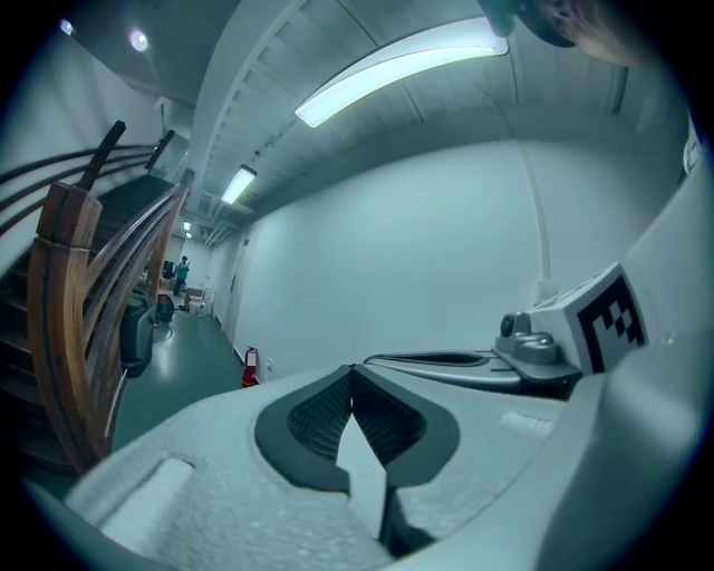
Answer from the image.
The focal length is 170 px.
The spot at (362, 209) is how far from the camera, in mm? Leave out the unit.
1102
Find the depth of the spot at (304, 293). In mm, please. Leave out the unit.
1287
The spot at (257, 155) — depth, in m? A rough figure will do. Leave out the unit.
1.54
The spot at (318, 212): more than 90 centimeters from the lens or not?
Yep.
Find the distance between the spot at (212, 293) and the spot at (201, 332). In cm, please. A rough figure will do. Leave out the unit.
213
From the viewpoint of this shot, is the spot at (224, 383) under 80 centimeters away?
Nope.
